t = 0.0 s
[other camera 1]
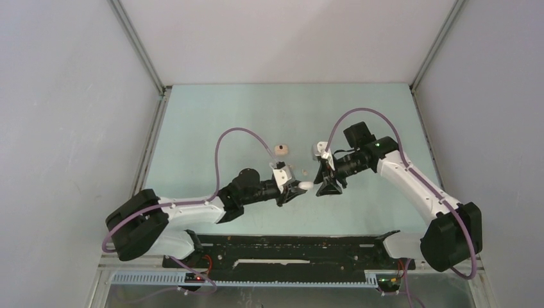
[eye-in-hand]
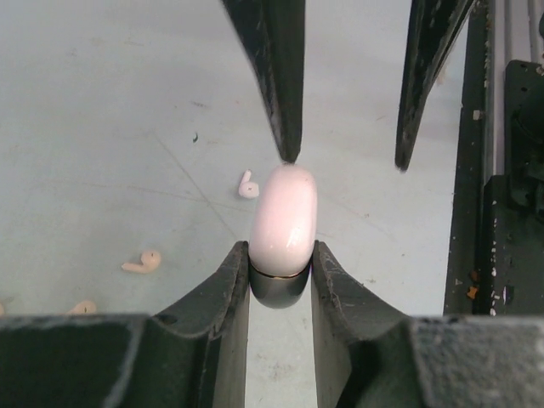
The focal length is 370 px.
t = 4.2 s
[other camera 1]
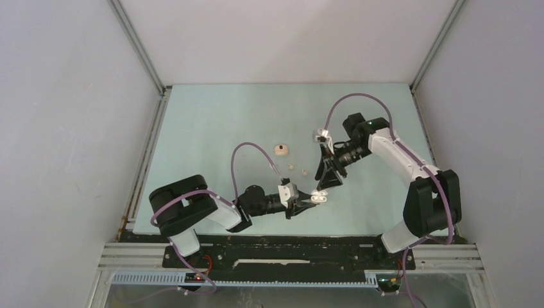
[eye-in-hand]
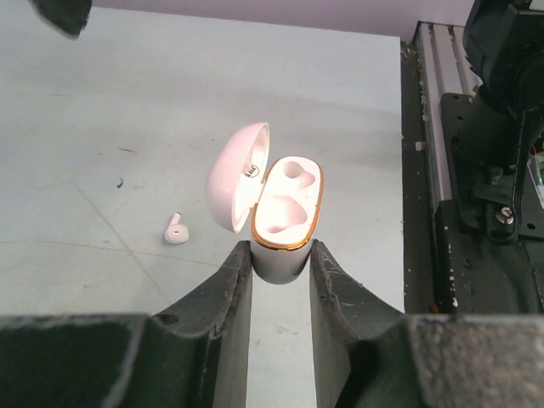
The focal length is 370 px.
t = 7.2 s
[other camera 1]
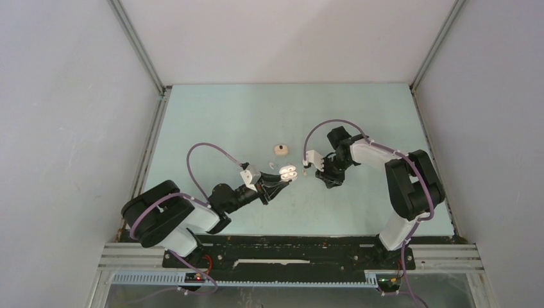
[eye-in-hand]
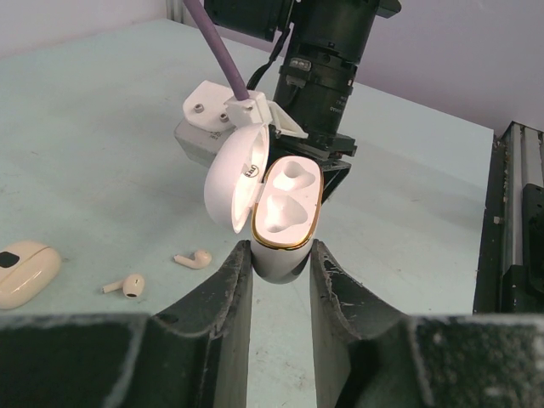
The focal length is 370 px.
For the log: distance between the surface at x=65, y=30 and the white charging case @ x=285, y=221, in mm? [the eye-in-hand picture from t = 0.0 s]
Approx. 491 millimetres.
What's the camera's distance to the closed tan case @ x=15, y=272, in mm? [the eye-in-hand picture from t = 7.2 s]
Approx. 267 millimetres.
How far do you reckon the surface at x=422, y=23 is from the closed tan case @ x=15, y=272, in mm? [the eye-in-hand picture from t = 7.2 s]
Approx. 664 millimetres.
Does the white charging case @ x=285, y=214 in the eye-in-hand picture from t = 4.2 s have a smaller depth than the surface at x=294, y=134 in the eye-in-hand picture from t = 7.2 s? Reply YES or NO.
YES.
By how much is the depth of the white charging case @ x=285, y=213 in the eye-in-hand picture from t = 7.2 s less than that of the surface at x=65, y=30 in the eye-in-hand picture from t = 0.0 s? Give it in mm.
339 millimetres.
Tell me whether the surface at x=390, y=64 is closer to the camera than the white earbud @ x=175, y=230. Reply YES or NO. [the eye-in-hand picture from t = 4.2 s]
NO.
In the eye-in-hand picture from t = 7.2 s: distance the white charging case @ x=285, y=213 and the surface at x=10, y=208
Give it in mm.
Approx. 324 millimetres.
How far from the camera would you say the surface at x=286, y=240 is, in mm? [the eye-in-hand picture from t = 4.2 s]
Approx. 121 millimetres.
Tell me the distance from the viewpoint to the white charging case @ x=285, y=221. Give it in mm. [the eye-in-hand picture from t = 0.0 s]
Approx. 121 millimetres.
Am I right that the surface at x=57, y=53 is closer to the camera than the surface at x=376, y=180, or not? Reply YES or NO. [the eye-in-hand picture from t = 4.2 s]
NO.
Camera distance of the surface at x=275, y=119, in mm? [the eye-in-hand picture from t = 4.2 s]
Approx. 398 millimetres.
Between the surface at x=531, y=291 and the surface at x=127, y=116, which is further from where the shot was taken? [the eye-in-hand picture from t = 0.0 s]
The surface at x=127, y=116.
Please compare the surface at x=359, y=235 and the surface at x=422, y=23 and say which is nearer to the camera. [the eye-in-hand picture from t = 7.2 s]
The surface at x=359, y=235.
